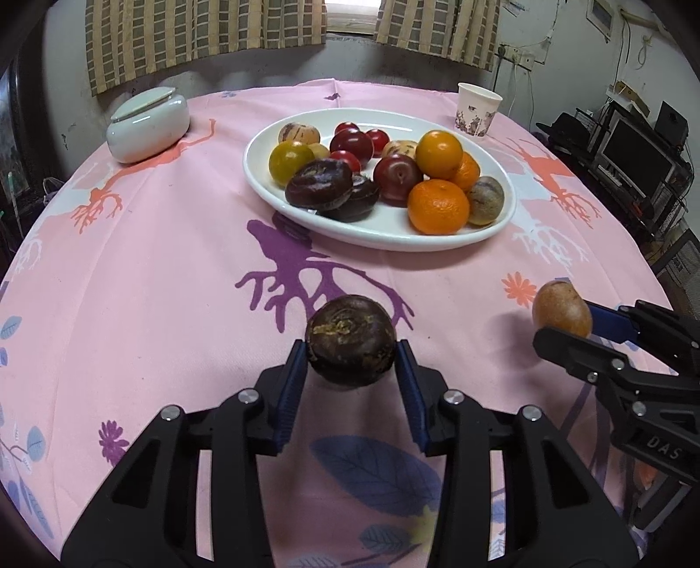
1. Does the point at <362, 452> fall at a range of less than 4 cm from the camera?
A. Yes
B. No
B.
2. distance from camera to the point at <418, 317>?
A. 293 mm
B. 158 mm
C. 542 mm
B.
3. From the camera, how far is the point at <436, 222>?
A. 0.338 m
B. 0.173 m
B.
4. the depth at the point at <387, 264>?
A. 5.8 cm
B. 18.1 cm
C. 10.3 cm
B.
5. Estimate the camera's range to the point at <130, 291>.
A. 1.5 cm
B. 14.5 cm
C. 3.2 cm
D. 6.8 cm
B.
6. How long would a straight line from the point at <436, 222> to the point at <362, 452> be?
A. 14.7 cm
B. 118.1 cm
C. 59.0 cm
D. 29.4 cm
A.
